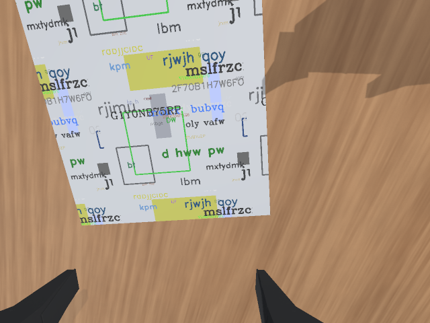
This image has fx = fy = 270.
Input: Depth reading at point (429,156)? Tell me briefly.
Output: Somewhere near 10.2 inches.
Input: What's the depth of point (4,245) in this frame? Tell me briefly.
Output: Depth: 12.8 inches.
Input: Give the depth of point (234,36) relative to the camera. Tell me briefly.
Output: Close to 9.3 inches.
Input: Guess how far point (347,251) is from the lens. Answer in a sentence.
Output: I'd estimate 11.8 inches.
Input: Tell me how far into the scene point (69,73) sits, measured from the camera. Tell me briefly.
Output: Around 10.0 inches.
